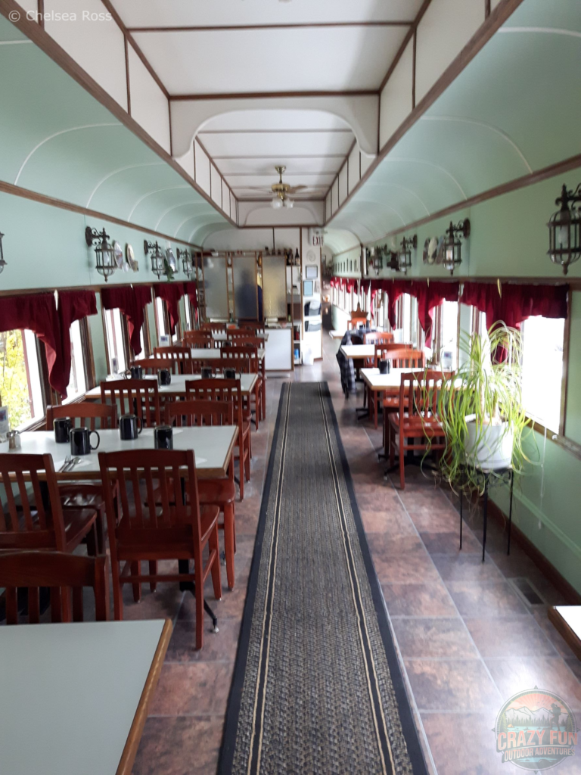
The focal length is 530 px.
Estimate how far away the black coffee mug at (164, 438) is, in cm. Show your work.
Edge pixels: (163, 424), (163, 449)
True size ≈ 14.9 cm
Size in pixels = 449 - 424 = 25 px
Distance from the camera = focal length · true size / size in pixels = 530 · 14.9 / 25 = 315.9 cm
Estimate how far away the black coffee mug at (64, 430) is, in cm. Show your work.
Edge pixels: (62, 417), (62, 443)
True size ≈ 16.5 cm
Size in pixels = 443 - 417 = 26 px
Distance from the camera = focal length · true size / size in pixels = 530 · 16.5 / 26 = 336.3 cm
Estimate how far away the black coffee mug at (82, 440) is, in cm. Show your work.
Edge pixels: (69, 441), (100, 441)
True size ≈ 17.8 cm
Size in pixels = 100 - 69 = 31 px
Distance from the camera = focal length · true size / size in pixels = 530 · 17.8 / 31 = 304.3 cm
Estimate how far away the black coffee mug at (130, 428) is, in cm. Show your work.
Edge pixels: (129, 414), (129, 440)
True size ≈ 16.7 cm
Size in pixels = 440 - 414 = 26 px
Distance from the camera = focal length · true size / size in pixels = 530 · 16.7 / 26 = 340.4 cm
